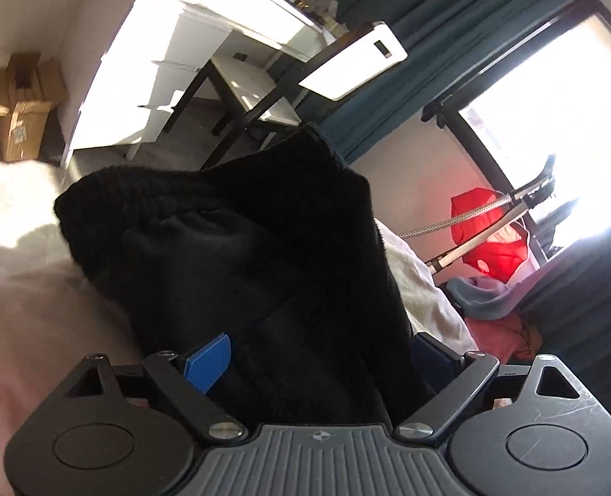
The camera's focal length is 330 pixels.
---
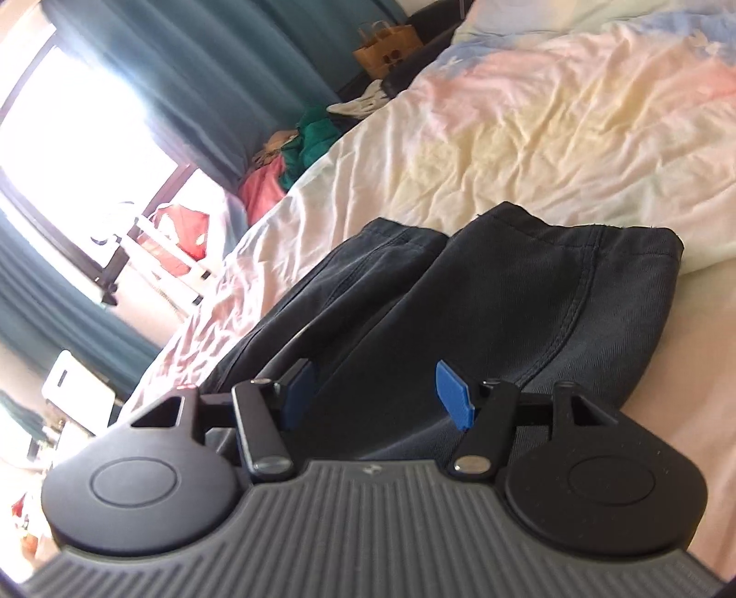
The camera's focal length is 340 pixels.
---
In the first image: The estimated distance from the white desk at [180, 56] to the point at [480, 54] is 125 centimeters.
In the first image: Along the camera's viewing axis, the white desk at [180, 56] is 76 centimeters out.
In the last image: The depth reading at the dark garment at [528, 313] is 21 centimeters.
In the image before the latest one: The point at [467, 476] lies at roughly 4 centimeters from the camera.
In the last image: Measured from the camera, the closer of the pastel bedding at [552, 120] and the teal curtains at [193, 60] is the pastel bedding.
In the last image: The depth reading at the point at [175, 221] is 121 centimeters.
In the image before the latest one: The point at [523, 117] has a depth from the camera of 125 centimeters.
